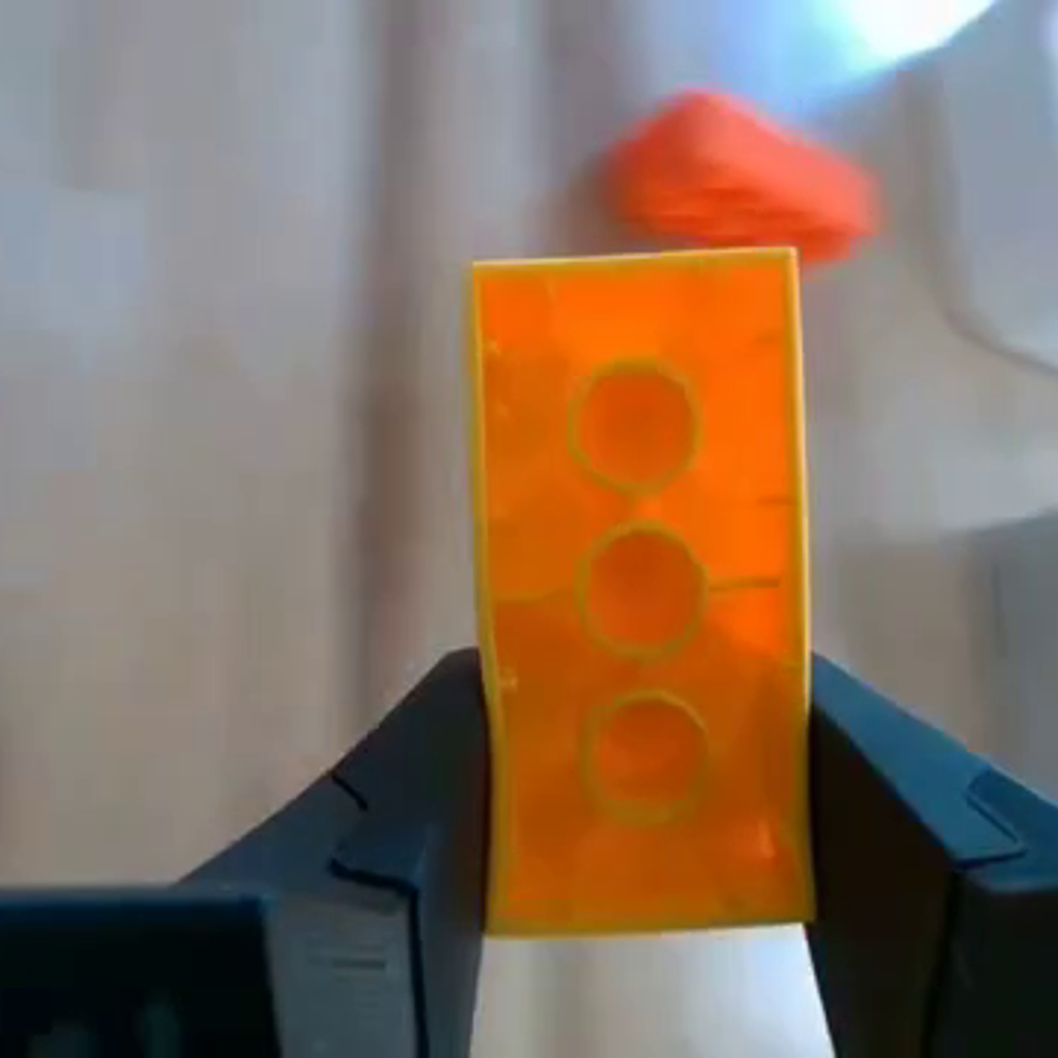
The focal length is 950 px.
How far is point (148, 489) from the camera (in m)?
0.162
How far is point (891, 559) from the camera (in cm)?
28.6
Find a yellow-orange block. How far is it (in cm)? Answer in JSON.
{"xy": [633, 351], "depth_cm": 8.7}
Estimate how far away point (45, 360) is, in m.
0.156
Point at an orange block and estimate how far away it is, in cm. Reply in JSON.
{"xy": [727, 180], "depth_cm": 23.3}
